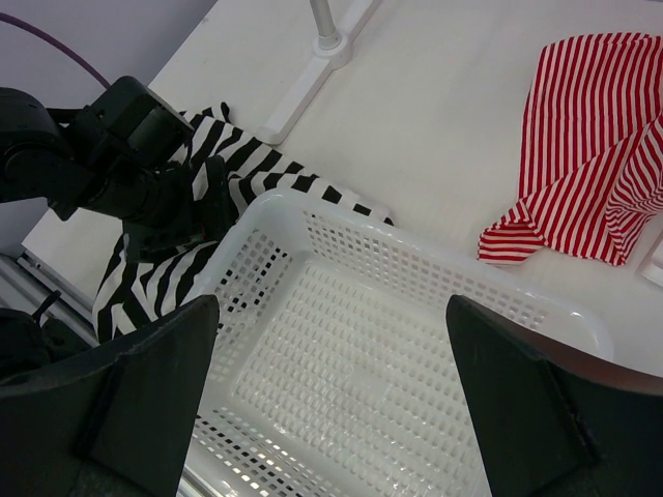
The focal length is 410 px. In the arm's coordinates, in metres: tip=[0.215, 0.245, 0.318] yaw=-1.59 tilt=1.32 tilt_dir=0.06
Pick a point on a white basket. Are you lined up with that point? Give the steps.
White basket: pixel (333, 398)
Spot straight below the gripper: (415, 392)
Offset right in the image ≈ -0.086 m
Offset up in the image ≈ -0.003 m
Image right, in the arm's axes = (cos(yaw), sin(yaw)) = (cos(-1.59), sin(-1.59)) = (-0.019, -1.000)
Image up, in the arm's axes = (-sin(yaw), cos(yaw)) = (1.000, -0.019)
Move = offset right × image right + offset up × image up = -0.086 × (-0.019, -1.000) + (-0.003) × (1.000, -0.019) = (-0.001, 0.086) m
Target = tip + move = (0.215, 0.245) + (-0.001, 0.086) = (0.214, 0.331) m
Length of the move = √((-0.001)² + 0.086²) = 0.086 m
Lined up (within 0.02 m)? 0.086 ≥ 0.02, so no
